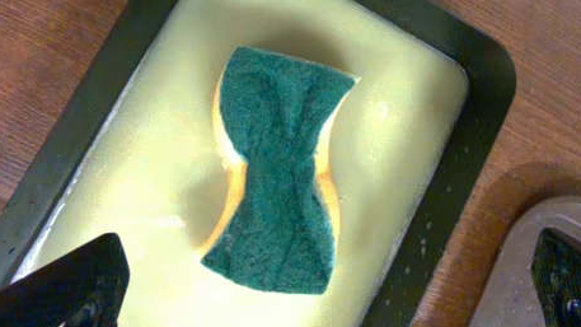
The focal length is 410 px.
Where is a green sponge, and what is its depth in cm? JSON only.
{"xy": [282, 93], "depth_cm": 20.4}
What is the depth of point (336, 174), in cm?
23.7
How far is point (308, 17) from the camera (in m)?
0.24
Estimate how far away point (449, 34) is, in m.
0.23
